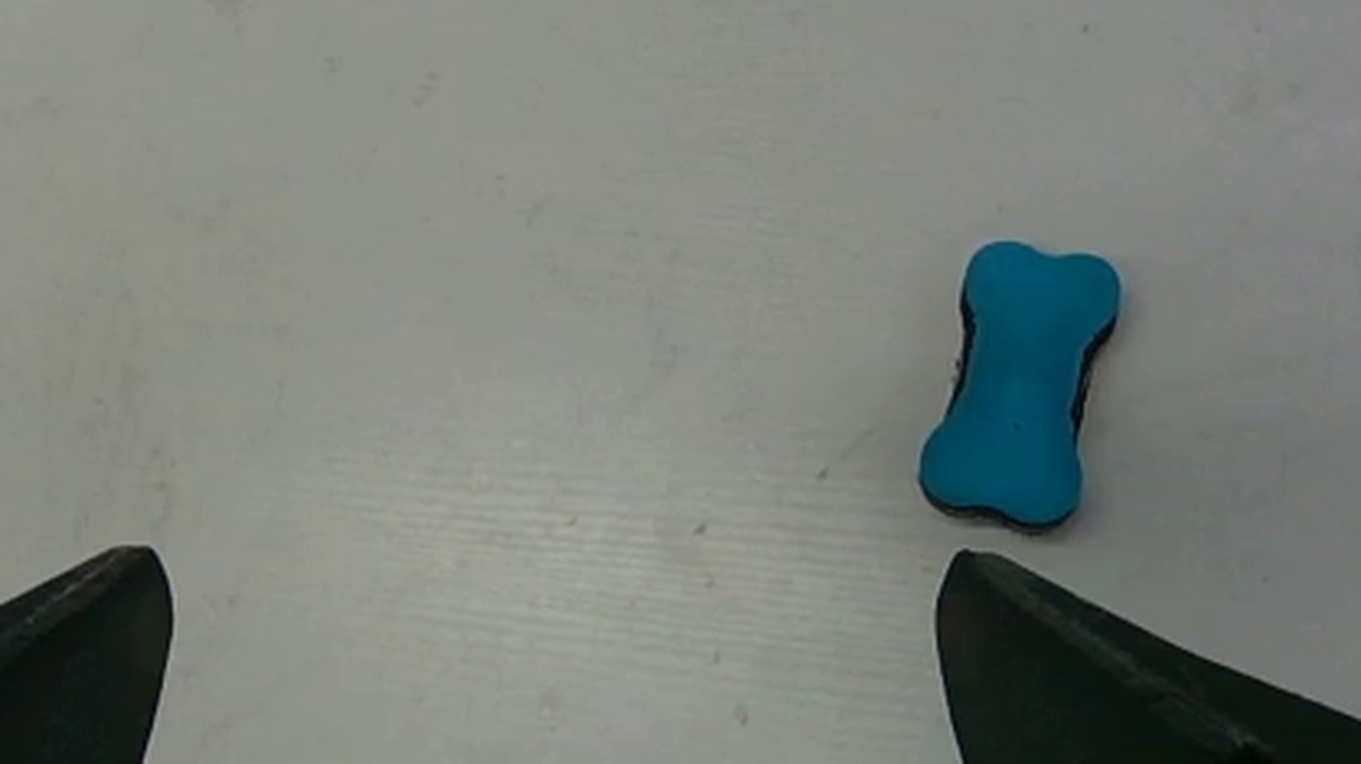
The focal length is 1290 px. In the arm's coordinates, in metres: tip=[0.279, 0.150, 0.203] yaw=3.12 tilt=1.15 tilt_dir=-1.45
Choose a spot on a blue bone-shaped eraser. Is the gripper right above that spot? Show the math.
Blue bone-shaped eraser: at (1023, 383)
Going straight down, the gripper lands at: (764, 664)
Offset right in the picture ≈ 0.070 m
Offset up in the picture ≈ 0.067 m
Picture right, in the arm's axes = (cos(yaw), sin(yaw)) = (cos(3.12), sin(3.12)) = (-1.000, 0.022)
Picture up, in the arm's axes = (-sin(yaw), cos(yaw)) = (-0.022, -1.000)
Move = offset right × picture right + offset up × picture up = 0.070 × (-1.000, 0.022) + 0.067 × (-0.022, -1.000) = (-0.071, -0.065) m
New position = tip + move = (0.279, 0.150) + (-0.071, -0.065) = (0.208, 0.085) m
Distance to move = √((-0.071)² + (-0.065)²) = 0.096 m
Lined up (within 0.02 m)? 0.096 ≥ 0.02, so no
